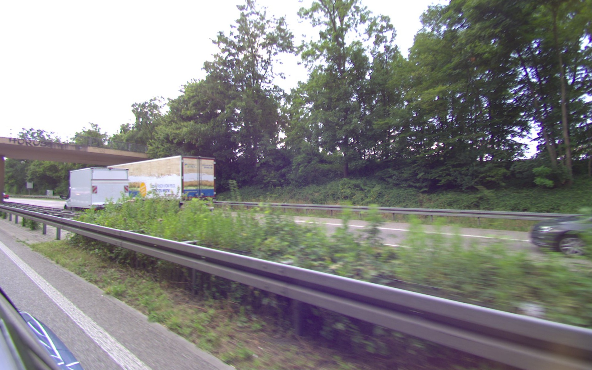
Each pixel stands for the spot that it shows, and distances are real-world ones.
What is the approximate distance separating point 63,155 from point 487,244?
37077 mm

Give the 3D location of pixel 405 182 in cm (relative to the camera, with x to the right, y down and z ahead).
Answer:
(747, -13, 2009)

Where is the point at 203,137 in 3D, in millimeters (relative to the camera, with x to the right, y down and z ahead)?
(-8231, -4179, 28851)

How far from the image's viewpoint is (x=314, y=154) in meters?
31.1

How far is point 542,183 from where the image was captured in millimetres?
16216

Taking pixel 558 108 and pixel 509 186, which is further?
pixel 509 186

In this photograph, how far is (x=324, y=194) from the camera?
76.0 ft

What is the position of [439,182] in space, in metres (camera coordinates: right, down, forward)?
(8.94, -0.08, 18.51)

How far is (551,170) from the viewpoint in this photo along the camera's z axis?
14992 mm

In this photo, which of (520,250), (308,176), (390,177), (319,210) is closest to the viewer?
(520,250)

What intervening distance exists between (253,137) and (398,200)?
1474 centimetres

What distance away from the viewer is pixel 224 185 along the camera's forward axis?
2039 cm

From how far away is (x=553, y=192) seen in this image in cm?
1549

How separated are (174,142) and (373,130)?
22632 mm

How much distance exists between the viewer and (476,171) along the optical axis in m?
17.4

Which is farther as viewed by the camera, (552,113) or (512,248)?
(552,113)

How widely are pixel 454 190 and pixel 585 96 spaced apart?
26.9ft

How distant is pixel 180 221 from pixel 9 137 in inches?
1155

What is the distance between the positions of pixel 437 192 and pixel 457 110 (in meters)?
5.13

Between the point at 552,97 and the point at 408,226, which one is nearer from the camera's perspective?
the point at 408,226

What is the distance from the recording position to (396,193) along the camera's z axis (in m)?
20.0

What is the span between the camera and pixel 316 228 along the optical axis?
14226 millimetres

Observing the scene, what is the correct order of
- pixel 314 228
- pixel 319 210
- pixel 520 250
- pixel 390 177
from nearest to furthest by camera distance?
pixel 520 250 < pixel 314 228 < pixel 319 210 < pixel 390 177
